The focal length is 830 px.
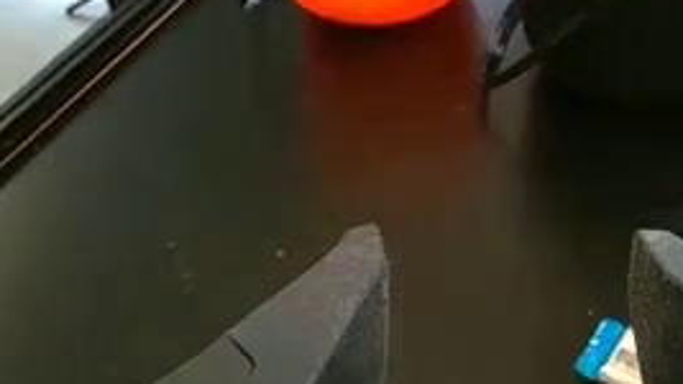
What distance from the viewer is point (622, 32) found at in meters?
0.42

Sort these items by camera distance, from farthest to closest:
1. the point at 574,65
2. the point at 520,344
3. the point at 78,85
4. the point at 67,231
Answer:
the point at 78,85 > the point at 67,231 > the point at 574,65 > the point at 520,344

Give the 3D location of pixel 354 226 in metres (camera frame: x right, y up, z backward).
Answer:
(0.008, -0.018, -0.464)

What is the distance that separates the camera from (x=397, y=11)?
57.2cm

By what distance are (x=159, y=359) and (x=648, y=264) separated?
0.36 metres

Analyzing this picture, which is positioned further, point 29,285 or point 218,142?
point 218,142

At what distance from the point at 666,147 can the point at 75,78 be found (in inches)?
16.06

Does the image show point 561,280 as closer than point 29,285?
Yes

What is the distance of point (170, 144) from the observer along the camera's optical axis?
547mm

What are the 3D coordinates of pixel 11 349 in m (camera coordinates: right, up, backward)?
(-0.168, -0.080, -0.447)

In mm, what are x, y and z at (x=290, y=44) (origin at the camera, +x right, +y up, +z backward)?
(-37, 109, -609)

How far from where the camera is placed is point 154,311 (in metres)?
0.45

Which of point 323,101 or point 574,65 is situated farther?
point 323,101

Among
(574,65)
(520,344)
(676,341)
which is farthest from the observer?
(574,65)

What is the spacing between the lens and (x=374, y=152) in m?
0.50

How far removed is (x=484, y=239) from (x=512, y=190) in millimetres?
40

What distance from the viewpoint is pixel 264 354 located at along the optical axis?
0.241ft

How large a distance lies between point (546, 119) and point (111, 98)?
0.31 m

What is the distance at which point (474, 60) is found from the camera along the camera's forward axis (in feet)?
1.81

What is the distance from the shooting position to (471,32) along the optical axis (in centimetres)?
57.9

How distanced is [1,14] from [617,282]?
255.8 centimetres

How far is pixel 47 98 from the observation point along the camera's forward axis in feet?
1.95
